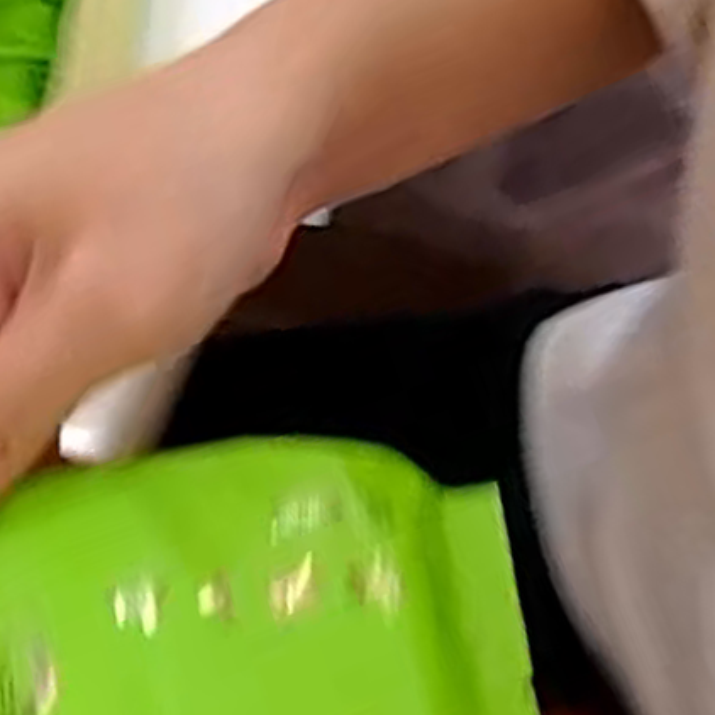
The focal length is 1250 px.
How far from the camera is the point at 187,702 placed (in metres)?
0.20

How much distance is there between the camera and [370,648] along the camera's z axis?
0.20 meters

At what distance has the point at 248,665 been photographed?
0.20 metres

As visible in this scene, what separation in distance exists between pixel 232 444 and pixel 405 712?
0.06m

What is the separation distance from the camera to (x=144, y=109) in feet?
0.76

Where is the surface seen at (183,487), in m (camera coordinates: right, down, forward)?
(-0.030, 0.022, 0.220)

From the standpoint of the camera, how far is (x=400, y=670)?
0.667 ft

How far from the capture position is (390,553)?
0.706 ft

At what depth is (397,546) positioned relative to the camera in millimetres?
216

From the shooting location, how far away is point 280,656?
0.670ft

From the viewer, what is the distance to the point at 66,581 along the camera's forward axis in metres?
0.21

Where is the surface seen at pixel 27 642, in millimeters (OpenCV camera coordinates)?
(-52, 45, 203)

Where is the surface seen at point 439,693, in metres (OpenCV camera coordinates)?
(0.013, 0.052, 0.202)
